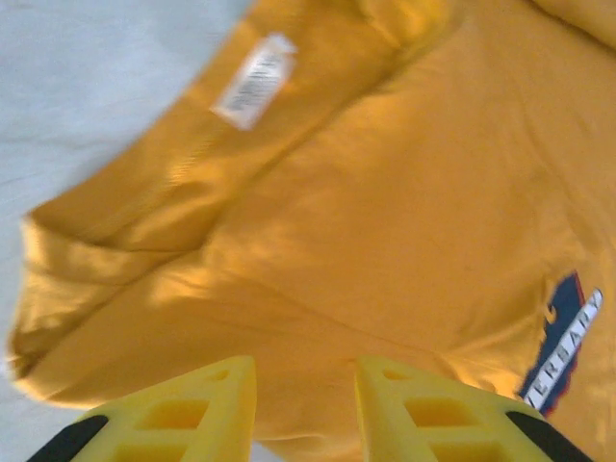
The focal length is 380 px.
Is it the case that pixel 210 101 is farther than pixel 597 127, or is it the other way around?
pixel 597 127

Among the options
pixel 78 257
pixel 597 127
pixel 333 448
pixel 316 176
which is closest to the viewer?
pixel 78 257

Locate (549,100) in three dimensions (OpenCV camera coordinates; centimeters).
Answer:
(15.7, -8.4, 23.8)

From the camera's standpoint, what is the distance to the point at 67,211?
0.489ft

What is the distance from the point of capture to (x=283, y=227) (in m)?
0.18

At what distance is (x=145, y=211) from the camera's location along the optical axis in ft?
0.52

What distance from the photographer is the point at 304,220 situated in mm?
180

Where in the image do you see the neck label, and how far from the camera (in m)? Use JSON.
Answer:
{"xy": [253, 80], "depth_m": 0.171}

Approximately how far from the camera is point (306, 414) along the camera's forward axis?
0.642 ft

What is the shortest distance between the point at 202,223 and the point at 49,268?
0.203 feet

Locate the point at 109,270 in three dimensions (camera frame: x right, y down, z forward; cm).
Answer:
(-8.0, 1.6, 15.5)

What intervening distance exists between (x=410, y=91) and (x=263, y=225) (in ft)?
0.35

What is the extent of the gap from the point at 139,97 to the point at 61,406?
129 mm

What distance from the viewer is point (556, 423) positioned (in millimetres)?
272

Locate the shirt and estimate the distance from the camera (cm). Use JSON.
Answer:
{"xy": [385, 192], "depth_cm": 19.7}

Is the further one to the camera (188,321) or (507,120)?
(507,120)

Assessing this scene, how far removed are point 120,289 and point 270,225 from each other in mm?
70

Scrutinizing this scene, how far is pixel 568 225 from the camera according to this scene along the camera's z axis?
0.841 feet

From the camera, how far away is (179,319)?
0.17 meters
